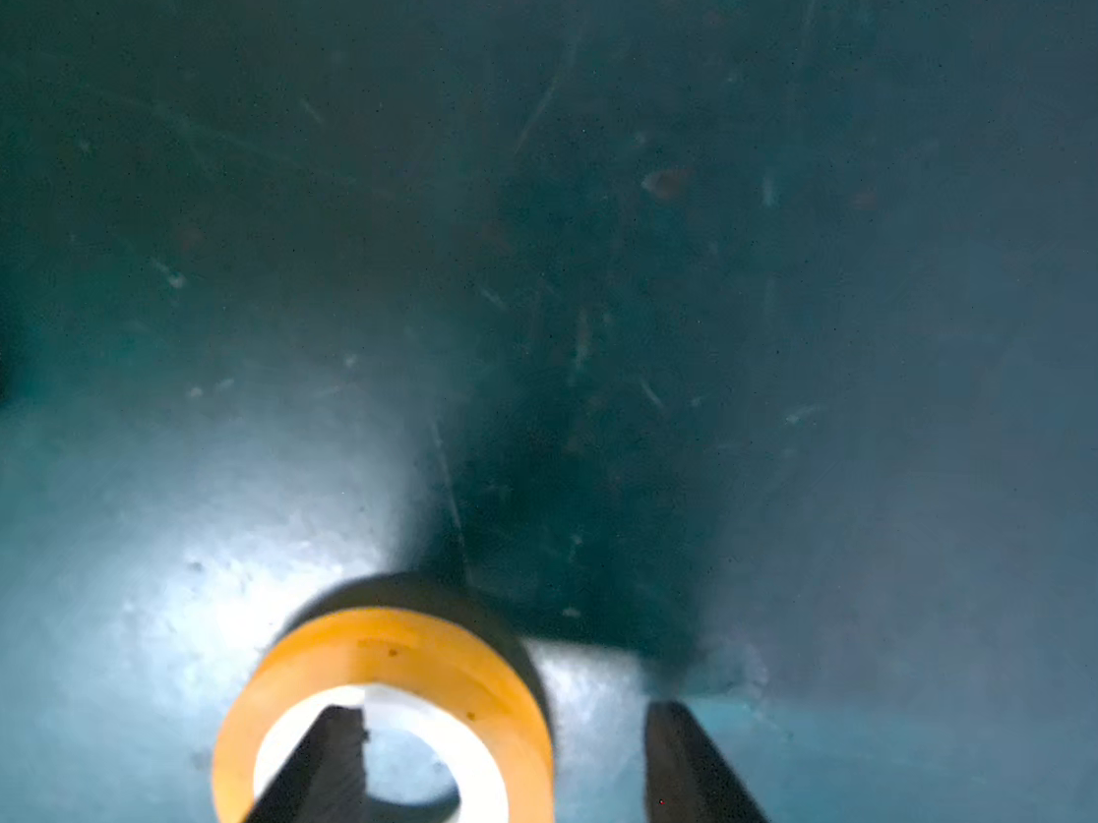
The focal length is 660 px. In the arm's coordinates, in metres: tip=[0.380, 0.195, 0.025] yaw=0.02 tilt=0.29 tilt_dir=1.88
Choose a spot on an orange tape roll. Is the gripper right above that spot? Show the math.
Orange tape roll: pixel (403, 666)
Going straight down, the gripper lands at: (486, 748)
Error right in the image ≈ -0.012 m
Error up in the image ≈ 0.011 m
Image right, in the arm's axes = (cos(yaw), sin(yaw)) = (cos(0.02), sin(0.02)) = (1.000, 0.020)
Image up, in the arm's axes = (-sin(yaw), cos(yaw)) = (-0.020, 1.000)
Move = error right · image right + error up · image up = -0.012 · (1.000, 0.020) + 0.011 · (-0.020, 1.000) = (-0.012, 0.011) m
New position = tip + move = (0.380, 0.195) + (-0.012, 0.011) = (0.368, 0.206) m
Distance to move = √((-0.012)² + 0.011²) = 0.016 m
Lined up (within 0.02 m)? 0.016 < 0.02, so yes
